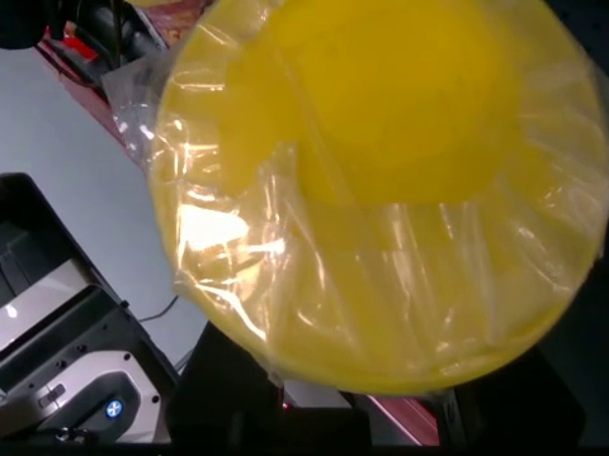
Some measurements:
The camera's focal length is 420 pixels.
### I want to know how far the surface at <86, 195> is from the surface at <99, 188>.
0.06 meters or so.

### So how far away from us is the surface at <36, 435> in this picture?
Roughly 0.41 meters.

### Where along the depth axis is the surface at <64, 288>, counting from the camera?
Approximately 0.49 meters.

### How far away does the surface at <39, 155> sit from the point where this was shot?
Approximately 1.77 meters.

